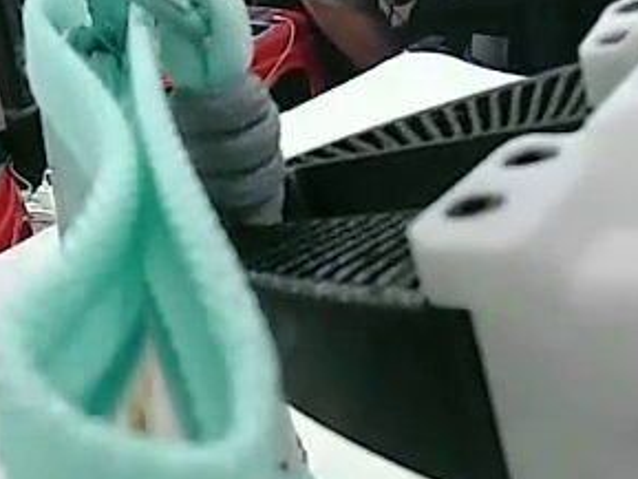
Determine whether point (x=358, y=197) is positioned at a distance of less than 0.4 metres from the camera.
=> Yes.
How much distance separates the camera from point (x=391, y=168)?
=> 0.167 metres.
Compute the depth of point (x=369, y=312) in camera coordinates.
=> 0.108 metres.
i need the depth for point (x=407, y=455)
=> 0.113 metres.
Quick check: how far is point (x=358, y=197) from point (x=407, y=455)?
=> 0.064 metres.
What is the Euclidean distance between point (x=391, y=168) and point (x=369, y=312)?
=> 0.063 metres.
